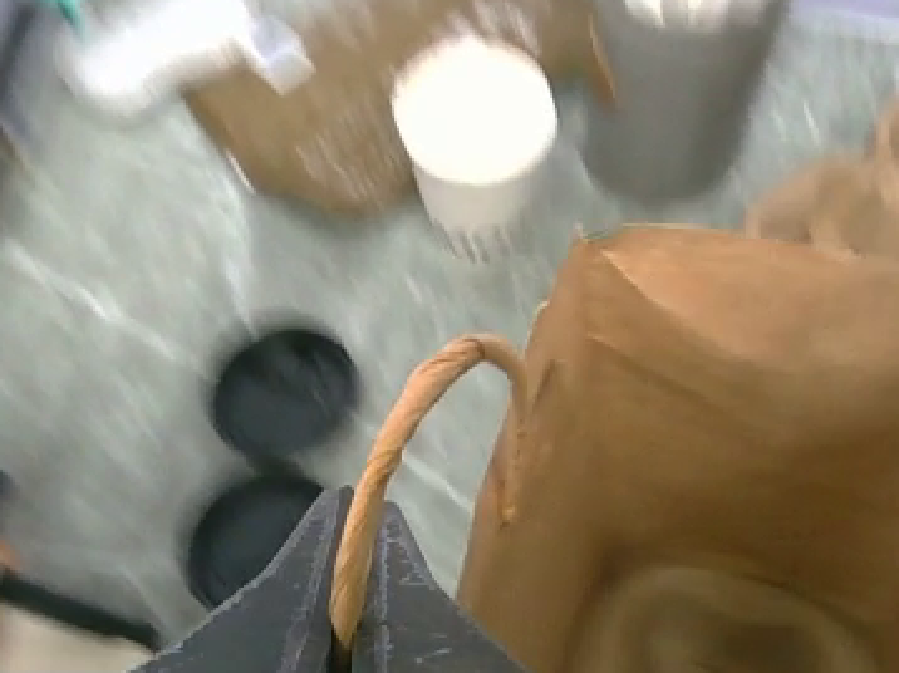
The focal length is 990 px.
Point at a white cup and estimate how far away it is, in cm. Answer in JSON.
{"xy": [470, 104], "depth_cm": 55.4}
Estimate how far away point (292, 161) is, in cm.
66.3
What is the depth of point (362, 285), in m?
0.637
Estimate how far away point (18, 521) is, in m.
0.585
